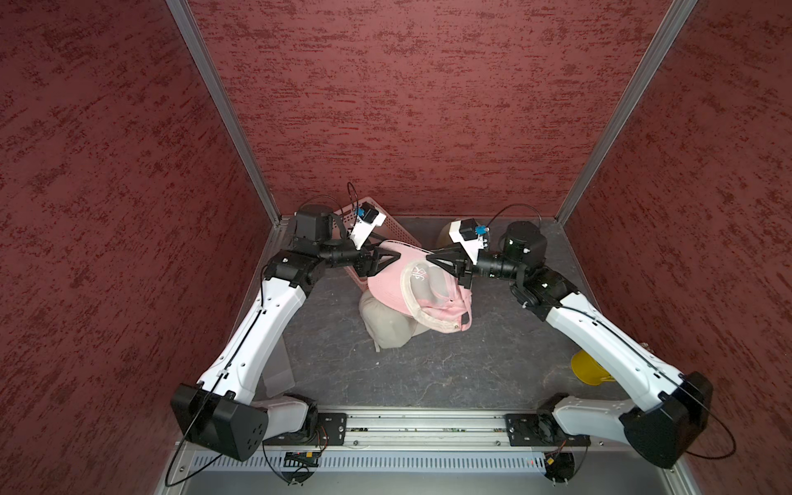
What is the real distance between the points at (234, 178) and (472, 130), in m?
0.797
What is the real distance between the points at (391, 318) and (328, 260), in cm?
32.8
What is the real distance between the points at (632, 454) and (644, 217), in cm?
62.9
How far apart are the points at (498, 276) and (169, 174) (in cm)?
78.4
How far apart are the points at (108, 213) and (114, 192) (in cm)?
4.3
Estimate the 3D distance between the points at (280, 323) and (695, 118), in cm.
100.7
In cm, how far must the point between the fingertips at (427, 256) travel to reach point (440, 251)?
3.5
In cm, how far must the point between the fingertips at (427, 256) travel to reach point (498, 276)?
15.4
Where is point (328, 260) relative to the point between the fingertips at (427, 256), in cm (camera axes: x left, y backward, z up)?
19.9, 5.8, -0.7
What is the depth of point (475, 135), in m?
0.984
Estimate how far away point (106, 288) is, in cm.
55.9
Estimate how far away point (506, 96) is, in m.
0.885
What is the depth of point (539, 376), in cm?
84.5
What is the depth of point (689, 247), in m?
0.710
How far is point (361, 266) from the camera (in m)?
0.616
